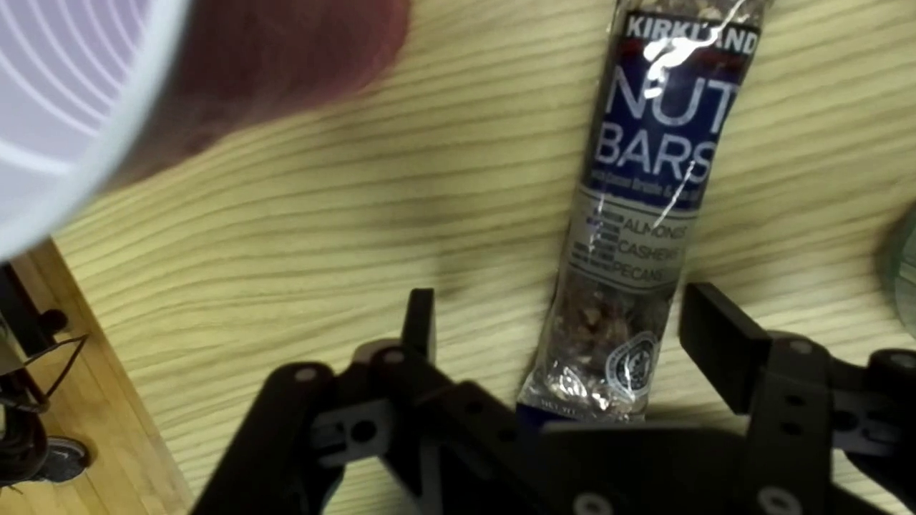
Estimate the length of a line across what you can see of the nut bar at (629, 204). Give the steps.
Physical span ≈ 3.3 cm
Edges: (577, 189), (693, 224)
Apparent span = √((693 − 577)² + (224 − 189)²) = 121 px
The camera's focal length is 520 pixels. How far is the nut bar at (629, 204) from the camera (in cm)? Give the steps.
Depth = focal length × physical span / apparent span = 520 × 3.3 / 121 = 14.2 cm
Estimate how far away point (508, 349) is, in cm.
18.5
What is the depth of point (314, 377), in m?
0.110
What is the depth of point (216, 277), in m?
0.196
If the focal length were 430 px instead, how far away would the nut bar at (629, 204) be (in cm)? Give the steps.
Depth = focal length × physical span / apparent span = 430 × 3.3 / 121 = 11.7 cm
